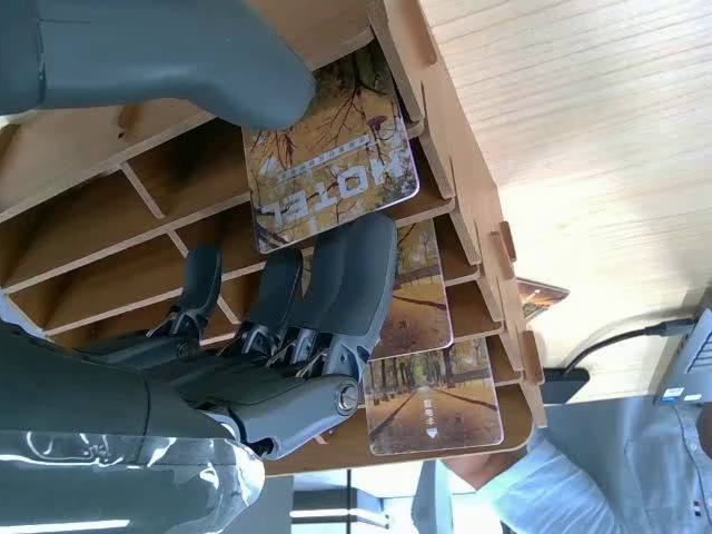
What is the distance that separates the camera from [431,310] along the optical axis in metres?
0.158

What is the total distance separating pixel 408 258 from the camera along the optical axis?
0.164 meters

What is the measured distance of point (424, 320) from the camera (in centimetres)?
15.8

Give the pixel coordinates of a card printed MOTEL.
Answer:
(326, 166)

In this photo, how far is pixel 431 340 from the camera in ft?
0.510

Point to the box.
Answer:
[98, 166]

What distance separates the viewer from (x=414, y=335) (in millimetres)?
158
